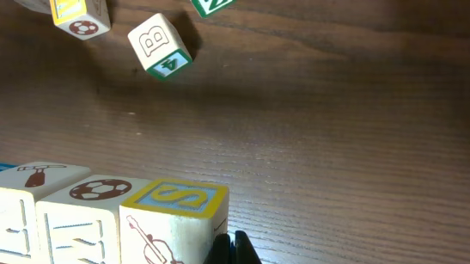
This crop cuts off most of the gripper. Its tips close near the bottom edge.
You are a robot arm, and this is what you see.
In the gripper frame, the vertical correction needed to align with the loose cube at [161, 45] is 2.4 in up.
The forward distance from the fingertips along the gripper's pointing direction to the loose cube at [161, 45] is 5.1 in.
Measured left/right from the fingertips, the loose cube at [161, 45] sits 1.7 in to the left.
